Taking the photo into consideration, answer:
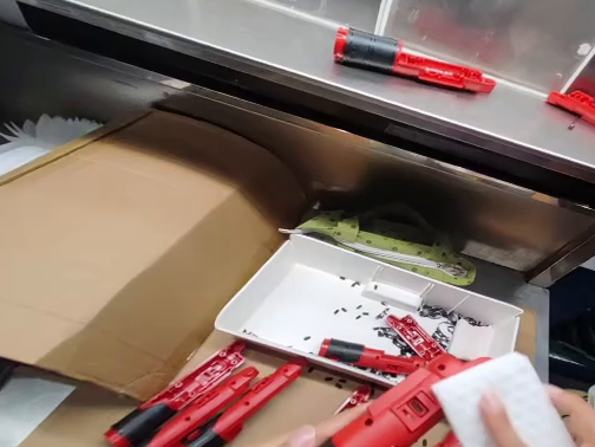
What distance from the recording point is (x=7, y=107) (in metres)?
0.831

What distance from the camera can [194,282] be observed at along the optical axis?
1.821ft

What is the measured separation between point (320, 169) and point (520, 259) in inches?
17.04

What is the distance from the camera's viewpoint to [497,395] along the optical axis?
7.76 inches

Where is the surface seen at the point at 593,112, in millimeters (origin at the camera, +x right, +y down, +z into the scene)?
(304, -156, 332)

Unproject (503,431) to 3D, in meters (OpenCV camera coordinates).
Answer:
(0.106, 0.148, 0.183)

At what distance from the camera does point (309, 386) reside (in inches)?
20.54

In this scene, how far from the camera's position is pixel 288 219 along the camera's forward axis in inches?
28.17

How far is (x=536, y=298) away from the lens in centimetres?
61.4

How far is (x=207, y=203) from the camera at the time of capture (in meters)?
0.565

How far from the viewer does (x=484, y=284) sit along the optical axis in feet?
2.141

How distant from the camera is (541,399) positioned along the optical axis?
190 mm

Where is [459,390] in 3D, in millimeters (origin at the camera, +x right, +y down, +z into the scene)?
(88, 124, 200)
